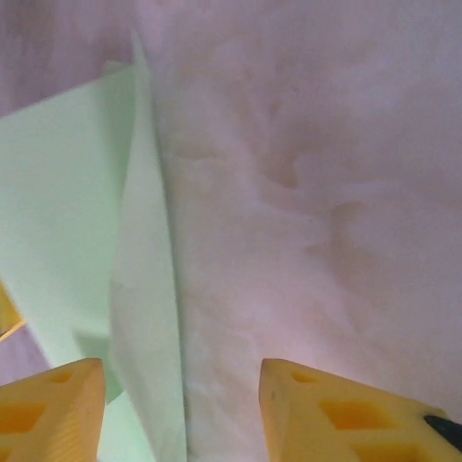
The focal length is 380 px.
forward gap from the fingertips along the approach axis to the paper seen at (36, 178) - 1.9 inches
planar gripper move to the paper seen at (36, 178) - 1.8 inches left and 1.4 inches up
